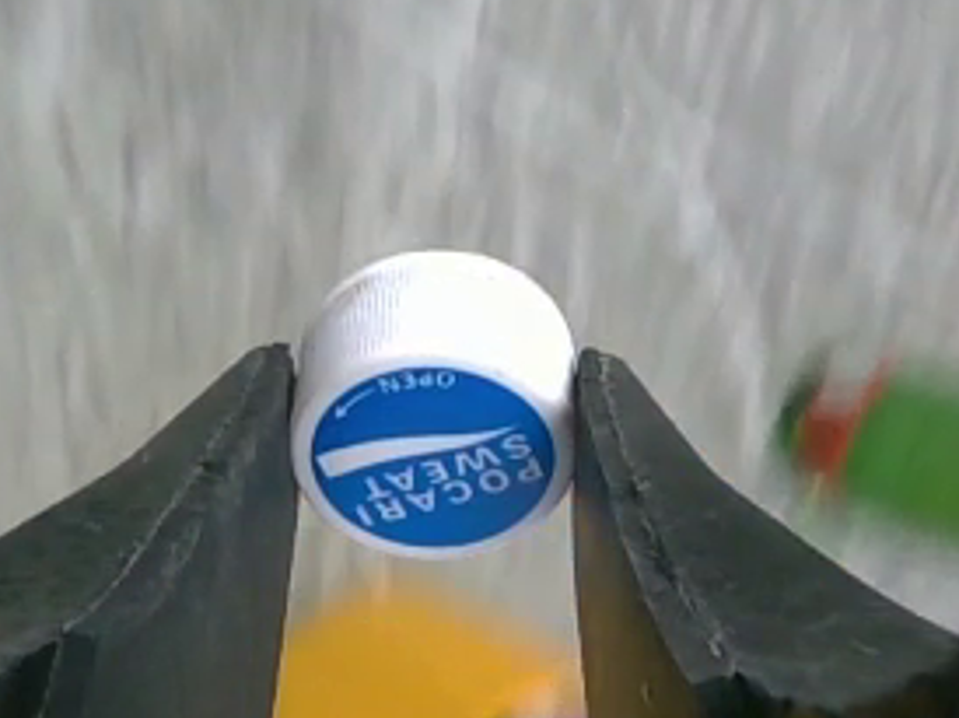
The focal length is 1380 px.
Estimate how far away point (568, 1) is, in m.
0.49
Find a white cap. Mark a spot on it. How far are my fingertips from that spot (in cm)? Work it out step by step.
Where the fingertips would meet: at (431, 387), depth ≈ 14.9 cm
White cap: at (435, 355), depth ≈ 13.2 cm
Ahead = object depth - fingertip depth = 13.2 - 14.9 = -1.7 cm
Right of the fingertips ≈ 0.1 cm
Down from the fingertips ≈ -0.5 cm
Distance = √(ahead² + right² + down²) = √((-1.7)² + 0.1² + (-0.5)²) = 1.8 cm
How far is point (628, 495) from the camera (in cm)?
10.1
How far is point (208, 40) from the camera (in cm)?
42.0
